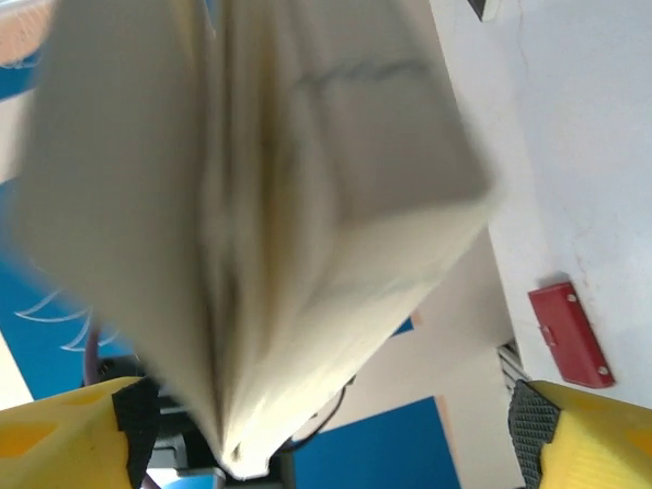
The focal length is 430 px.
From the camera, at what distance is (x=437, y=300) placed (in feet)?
2.24

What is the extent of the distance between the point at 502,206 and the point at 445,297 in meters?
0.20

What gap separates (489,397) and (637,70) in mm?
592

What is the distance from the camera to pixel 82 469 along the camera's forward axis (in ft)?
0.22

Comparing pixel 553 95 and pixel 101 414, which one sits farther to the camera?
pixel 553 95

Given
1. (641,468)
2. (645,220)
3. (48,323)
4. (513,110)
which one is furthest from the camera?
(48,323)

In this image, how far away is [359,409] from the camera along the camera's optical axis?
2.307ft

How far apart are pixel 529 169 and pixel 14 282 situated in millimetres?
711

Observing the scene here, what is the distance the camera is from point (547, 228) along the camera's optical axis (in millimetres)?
438

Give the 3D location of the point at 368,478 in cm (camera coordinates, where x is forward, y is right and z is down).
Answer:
(72.3, 7.2, 39.6)

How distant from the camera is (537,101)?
38.2cm

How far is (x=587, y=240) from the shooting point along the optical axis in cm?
37.5

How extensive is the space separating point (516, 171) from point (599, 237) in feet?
0.43

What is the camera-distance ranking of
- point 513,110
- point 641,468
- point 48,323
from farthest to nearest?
1. point 48,323
2. point 513,110
3. point 641,468

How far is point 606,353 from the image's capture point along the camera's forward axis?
1.317 feet

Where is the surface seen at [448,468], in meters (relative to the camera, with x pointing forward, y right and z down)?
(0.740, 0.213, 0.389)

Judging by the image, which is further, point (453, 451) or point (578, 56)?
point (453, 451)

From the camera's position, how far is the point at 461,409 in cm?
72.3

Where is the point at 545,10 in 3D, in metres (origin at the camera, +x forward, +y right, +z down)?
(0.331, 0.171, -0.182)

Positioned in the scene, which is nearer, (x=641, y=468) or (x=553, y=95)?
(x=641, y=468)

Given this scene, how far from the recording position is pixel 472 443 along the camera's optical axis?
0.74 m

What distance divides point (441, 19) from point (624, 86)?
0.30m

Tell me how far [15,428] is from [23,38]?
2.303ft
